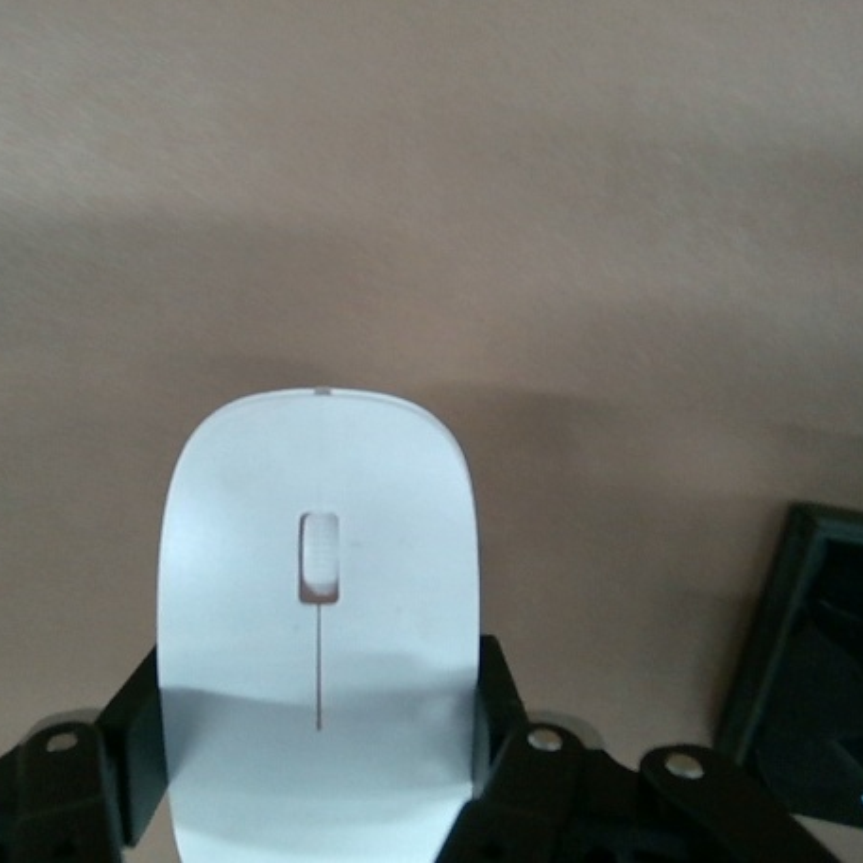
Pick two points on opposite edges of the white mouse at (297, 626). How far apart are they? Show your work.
Physical size ≈ 5.6 cm
Endpoints: (159, 626), (478, 626)
Apparent size = 478 − 159 = 319 px
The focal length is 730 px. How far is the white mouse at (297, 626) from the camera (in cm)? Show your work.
Distance from the camera = focal length × physical size / apparent size = 730 × 5.6 / 319 = 12.8 cm
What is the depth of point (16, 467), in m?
0.212
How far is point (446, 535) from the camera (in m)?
0.127
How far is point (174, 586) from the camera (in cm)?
12.7
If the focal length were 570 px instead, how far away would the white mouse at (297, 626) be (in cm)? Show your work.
Distance from the camera = focal length × physical size / apparent size = 570 × 5.6 / 319 = 10.0 cm
